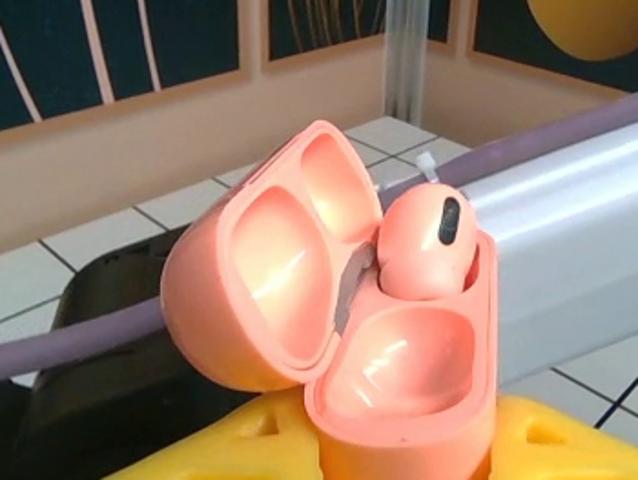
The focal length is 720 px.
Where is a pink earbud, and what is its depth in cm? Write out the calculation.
Position in the image: (425, 243)
Edges: (378, 241), (474, 241)
Size in pixels = 474 - 378 = 96 px
Real size ≈ 1.5 cm
Distance = focal length * real size / size in pixels = 720 * 1.5 / 96 = 11.2 cm
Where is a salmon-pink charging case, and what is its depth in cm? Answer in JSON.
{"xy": [401, 384], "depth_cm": 8.8}
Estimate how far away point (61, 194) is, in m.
0.701
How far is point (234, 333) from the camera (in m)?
0.074
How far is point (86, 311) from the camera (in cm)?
18.2
